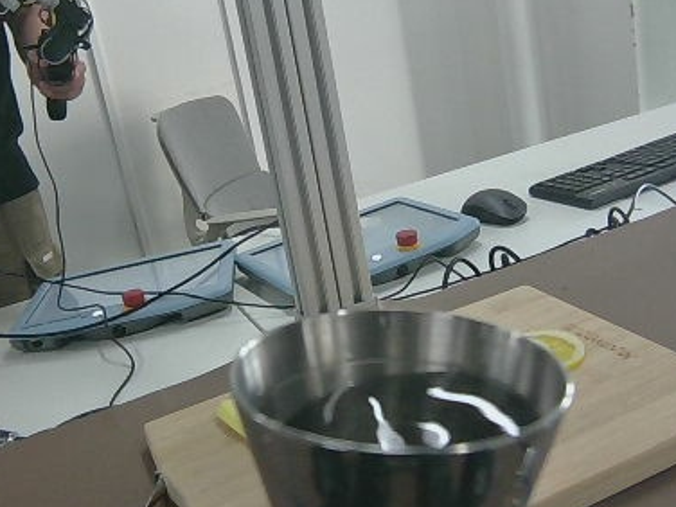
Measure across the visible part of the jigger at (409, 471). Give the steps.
Real span ≈ 6.1 cm
Edges: (257, 471), (542, 471)
Span in pixels = 542 − 257 = 285 px
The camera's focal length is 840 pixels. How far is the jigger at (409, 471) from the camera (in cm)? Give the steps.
Distance from the camera = focal length × real span / span in pixels = 840 × 6.1 / 285 = 18.0 cm
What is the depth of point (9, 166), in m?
1.561
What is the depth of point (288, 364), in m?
0.209
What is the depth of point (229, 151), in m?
2.299
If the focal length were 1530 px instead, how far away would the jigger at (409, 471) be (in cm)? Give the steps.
Distance from the camera = focal length × real span / span in pixels = 1530 × 6.1 / 285 = 32.7 cm
